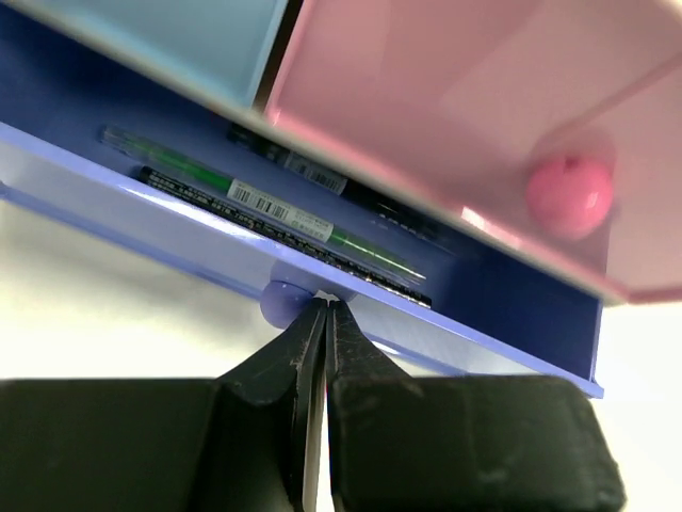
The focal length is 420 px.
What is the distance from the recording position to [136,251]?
145mm

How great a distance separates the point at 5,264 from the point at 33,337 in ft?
0.10

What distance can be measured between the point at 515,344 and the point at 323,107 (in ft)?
0.46

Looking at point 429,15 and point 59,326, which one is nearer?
point 429,15

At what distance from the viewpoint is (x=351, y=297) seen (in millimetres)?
127

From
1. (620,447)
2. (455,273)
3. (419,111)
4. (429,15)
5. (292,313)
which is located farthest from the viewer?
(620,447)

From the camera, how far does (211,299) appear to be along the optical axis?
0.18 metres

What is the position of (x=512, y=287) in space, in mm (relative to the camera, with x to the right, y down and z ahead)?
(80, 12, 198)

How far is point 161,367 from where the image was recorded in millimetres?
165

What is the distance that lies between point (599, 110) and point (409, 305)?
7.2 cm

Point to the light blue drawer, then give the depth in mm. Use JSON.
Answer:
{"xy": [181, 37], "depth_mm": 86}

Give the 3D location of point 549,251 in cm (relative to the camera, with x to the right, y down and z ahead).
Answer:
(6.2, -0.3, 12.5)

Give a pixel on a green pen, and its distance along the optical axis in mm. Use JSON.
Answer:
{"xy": [266, 203], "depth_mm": 186}

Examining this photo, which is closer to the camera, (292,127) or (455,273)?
(292,127)

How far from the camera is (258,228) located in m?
0.18

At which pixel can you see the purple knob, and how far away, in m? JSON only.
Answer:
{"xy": [283, 305], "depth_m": 0.135}

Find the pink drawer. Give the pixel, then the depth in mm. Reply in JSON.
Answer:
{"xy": [458, 96], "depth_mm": 78}

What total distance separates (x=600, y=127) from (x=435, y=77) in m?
0.03

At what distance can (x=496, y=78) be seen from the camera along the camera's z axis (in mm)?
71

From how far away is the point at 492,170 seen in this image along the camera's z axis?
9.6cm

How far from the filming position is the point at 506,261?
0.21 metres
